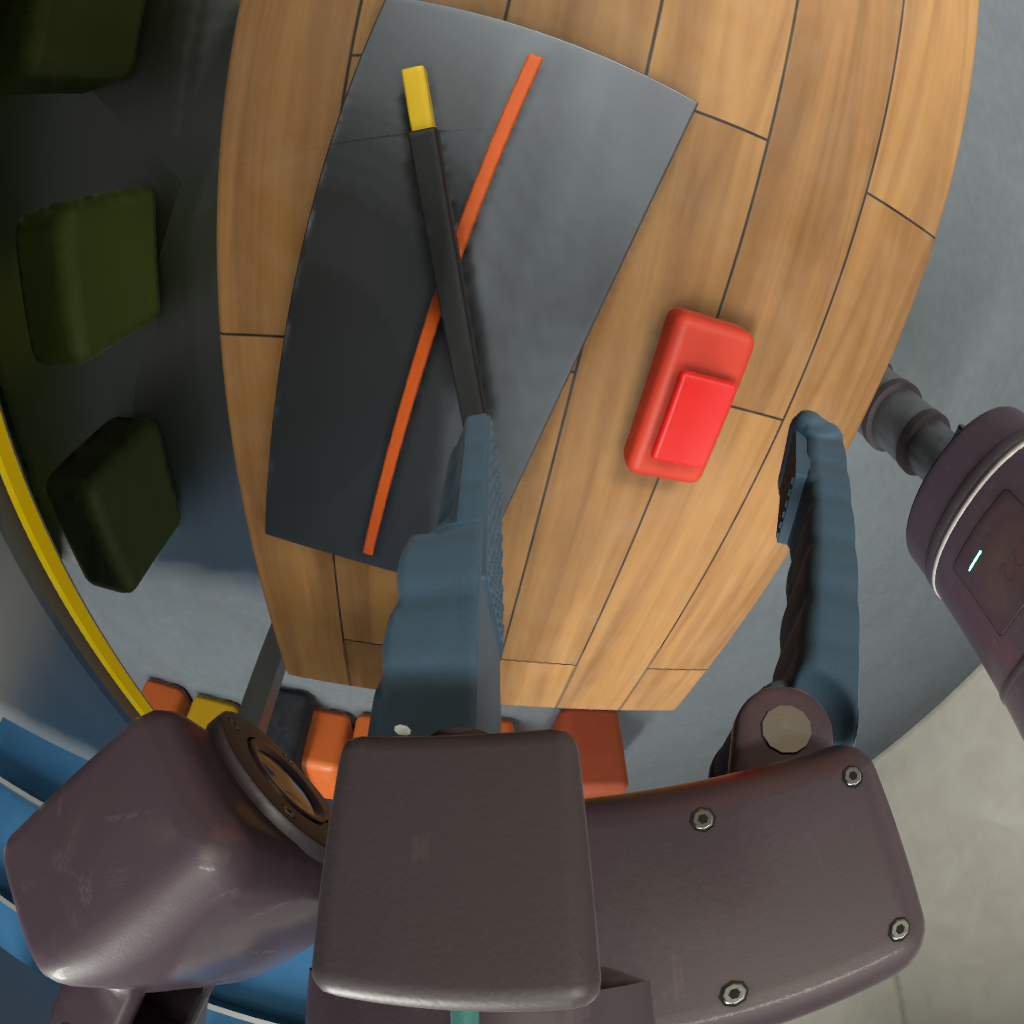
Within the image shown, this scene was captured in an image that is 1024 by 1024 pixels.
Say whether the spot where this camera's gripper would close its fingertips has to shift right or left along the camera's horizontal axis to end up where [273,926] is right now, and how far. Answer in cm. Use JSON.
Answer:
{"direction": "left", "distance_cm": 3.9}

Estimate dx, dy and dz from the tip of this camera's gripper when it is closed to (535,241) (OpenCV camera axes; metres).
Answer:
(0.022, -0.157, 0.094)

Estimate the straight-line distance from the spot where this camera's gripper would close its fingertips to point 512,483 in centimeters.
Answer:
21.6

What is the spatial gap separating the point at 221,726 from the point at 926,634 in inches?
126.03

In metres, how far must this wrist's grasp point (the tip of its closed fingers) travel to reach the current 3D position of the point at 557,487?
0.241

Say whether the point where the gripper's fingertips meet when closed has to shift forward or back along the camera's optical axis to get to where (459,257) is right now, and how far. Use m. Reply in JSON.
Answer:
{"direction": "forward", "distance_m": 0.087}

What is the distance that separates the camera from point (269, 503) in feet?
1.404

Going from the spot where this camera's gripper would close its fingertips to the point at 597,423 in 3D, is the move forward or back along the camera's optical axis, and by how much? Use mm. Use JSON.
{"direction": "forward", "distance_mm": 197}

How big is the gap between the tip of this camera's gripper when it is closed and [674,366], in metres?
0.197

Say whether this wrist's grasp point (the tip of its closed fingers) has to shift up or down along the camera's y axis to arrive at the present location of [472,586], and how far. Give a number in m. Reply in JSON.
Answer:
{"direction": "down", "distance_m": 0.044}

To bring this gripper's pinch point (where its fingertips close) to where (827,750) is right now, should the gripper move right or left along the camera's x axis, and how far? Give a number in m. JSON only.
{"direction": "right", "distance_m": 0.062}

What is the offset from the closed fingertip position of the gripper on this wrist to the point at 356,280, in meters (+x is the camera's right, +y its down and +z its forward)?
(-0.104, -0.139, 0.107)

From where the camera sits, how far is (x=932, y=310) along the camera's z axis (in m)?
1.008

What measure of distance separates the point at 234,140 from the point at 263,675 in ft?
3.613

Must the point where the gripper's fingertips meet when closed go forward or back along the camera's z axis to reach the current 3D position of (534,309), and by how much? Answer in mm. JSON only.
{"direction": "forward", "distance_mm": 124}

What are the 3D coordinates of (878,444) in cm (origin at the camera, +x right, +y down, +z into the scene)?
(66.1, -12.2, 70.4)

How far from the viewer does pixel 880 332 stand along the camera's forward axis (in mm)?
333

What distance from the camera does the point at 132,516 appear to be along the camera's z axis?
789 mm

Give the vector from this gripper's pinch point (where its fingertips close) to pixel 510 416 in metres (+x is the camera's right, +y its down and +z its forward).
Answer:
(0.005, -0.049, 0.177)

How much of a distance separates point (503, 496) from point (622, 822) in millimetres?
369
